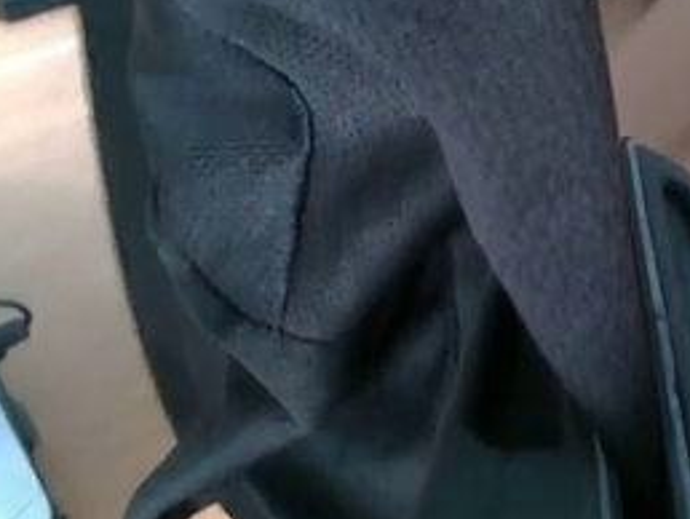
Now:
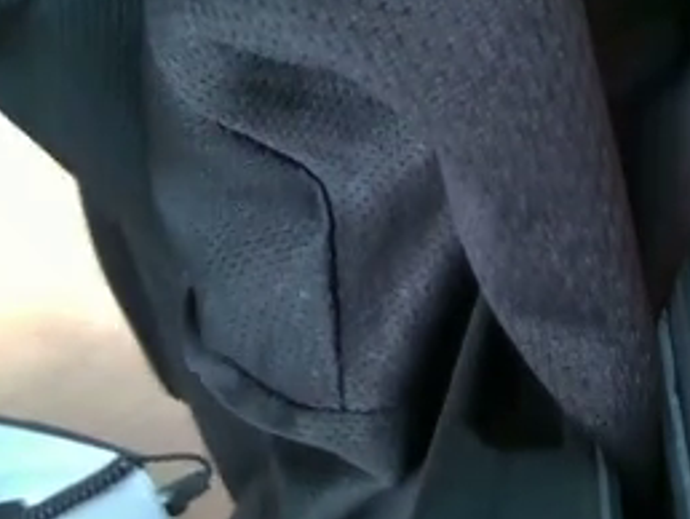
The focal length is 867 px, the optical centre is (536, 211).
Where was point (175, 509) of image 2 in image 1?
out of view
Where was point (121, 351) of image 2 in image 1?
out of view
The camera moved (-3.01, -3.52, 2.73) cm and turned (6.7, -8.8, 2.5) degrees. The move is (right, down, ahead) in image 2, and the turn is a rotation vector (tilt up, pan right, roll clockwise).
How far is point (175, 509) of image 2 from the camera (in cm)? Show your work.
Match in image 1: out of view, so can't triangulate
Depth by eye ≈ 85.8 cm
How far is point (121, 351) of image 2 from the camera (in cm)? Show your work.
Match in image 1: out of view, so can't triangulate
Depth by eye ≈ 108.1 cm
